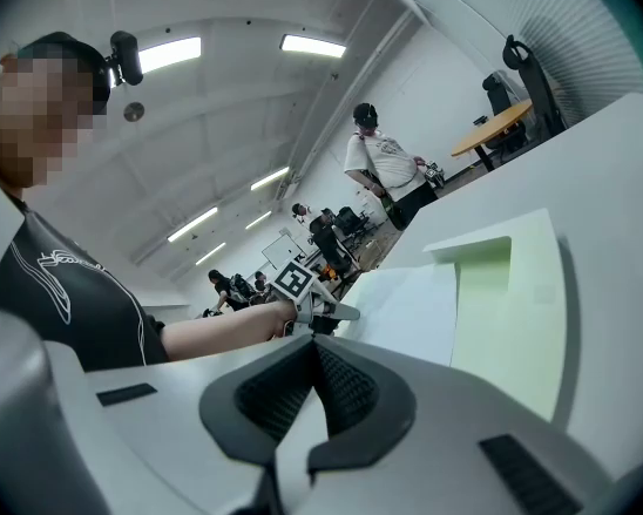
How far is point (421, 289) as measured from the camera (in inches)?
13.41

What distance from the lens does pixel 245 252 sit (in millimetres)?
5873

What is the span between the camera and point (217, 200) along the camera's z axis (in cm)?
445.3

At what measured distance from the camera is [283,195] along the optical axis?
19.372ft

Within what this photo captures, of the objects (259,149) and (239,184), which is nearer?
(259,149)

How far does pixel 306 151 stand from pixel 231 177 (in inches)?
88.11

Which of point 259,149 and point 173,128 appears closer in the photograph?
point 173,128

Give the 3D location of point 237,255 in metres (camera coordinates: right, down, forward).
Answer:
(-2.934, -0.071, 5.832)

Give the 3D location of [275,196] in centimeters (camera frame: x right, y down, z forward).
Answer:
(-169.5, -223.3, 613.5)

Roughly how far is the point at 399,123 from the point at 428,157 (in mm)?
956

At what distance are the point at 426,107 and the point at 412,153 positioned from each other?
1.003 m

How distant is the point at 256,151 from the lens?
403.9 centimetres

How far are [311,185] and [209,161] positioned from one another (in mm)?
3604

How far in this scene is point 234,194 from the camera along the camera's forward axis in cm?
464.9

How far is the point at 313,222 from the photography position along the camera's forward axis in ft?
8.110

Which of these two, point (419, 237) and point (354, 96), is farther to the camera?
point (354, 96)

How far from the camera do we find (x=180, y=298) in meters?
5.179

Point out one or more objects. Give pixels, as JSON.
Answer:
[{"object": "folder", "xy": [509, 305]}]
